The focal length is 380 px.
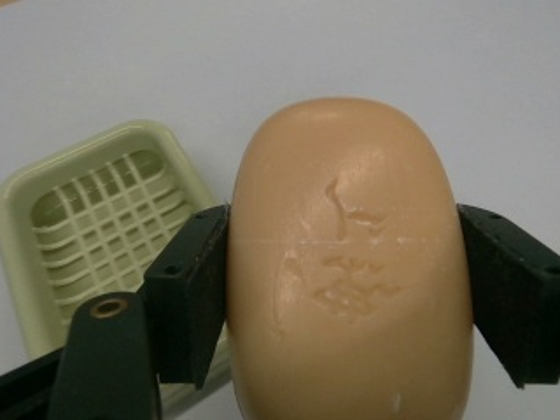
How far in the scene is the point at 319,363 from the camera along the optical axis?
0.224 feet

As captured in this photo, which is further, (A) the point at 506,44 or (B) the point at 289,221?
(A) the point at 506,44

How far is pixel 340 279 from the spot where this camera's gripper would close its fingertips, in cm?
4.0

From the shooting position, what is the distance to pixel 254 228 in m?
0.081

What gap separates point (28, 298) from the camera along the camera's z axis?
15.1 cm

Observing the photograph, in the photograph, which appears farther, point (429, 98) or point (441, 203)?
point (429, 98)

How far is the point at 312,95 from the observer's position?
232mm

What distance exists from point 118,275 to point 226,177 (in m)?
0.073

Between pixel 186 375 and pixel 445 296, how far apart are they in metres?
0.052

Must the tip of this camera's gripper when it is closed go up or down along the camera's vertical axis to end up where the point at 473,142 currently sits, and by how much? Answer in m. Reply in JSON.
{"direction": "up", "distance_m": 0.046}

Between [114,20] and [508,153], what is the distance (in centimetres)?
27.8

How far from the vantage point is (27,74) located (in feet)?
0.847

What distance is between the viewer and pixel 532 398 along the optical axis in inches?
5.75

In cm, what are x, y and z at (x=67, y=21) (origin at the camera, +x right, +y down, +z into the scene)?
(-15.3, -13.5, 28.1)

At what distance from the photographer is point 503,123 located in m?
0.212

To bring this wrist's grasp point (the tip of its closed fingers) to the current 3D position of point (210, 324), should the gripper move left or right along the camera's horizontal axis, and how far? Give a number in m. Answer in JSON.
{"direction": "left", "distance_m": 0.031}

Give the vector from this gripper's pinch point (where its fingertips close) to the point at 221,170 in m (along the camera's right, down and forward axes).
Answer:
(-0.048, -0.029, 0.098)

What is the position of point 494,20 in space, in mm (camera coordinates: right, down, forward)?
(149, -132, 254)

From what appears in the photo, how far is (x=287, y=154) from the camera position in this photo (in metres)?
0.086

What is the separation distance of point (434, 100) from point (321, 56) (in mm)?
78

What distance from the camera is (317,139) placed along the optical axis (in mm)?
87

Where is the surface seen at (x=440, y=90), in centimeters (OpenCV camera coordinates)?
(9.8, -7.4, 22.7)

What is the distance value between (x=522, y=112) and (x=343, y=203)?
19.6cm

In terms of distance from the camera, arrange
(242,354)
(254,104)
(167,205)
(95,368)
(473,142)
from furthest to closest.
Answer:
(254,104) > (473,142) > (167,205) > (242,354) > (95,368)

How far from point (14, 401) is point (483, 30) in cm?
30.2

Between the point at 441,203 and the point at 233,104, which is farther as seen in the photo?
the point at 233,104

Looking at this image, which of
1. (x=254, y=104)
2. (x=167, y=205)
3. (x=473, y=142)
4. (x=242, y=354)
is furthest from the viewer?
(x=254, y=104)
